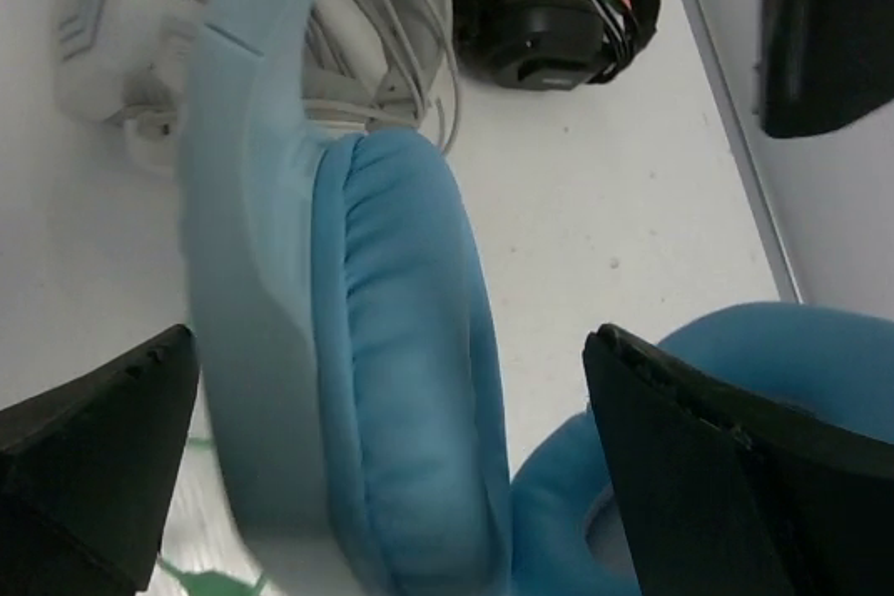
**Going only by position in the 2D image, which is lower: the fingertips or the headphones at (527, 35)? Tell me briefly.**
The fingertips are lower in the 2D image.

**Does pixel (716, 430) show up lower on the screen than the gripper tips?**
Yes.

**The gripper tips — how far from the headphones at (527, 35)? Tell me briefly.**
Roughly 27.4 cm.

